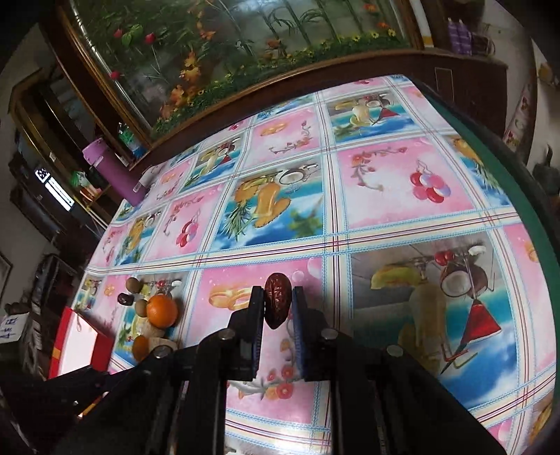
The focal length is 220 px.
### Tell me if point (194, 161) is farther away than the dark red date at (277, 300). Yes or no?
yes

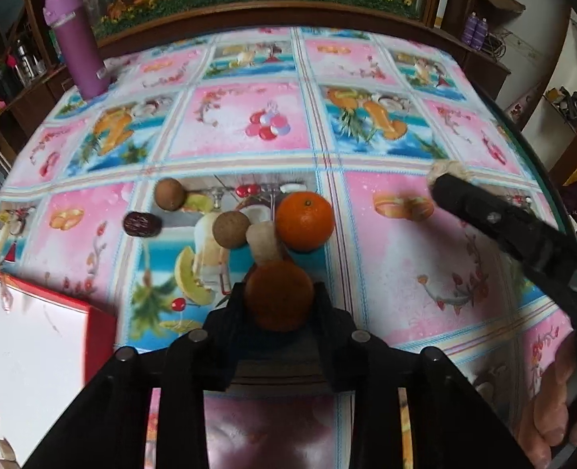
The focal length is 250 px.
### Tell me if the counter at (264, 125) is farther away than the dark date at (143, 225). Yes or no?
yes

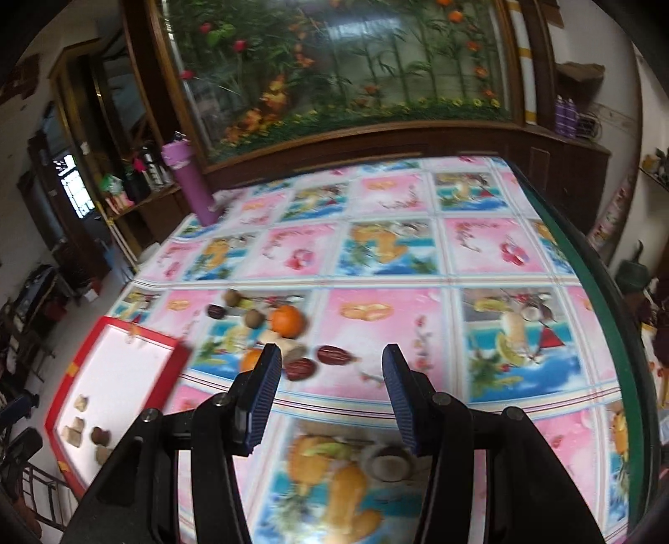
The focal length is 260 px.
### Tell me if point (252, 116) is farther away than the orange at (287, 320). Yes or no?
yes

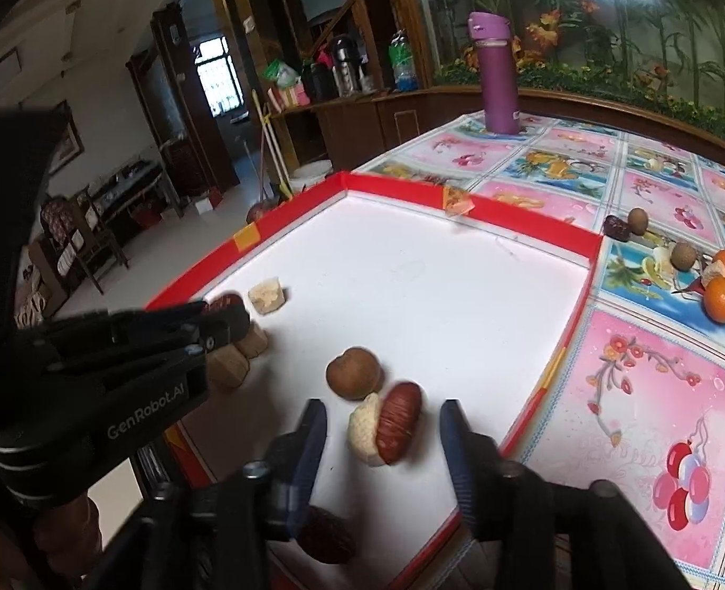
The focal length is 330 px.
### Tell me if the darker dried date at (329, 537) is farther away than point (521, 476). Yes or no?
yes

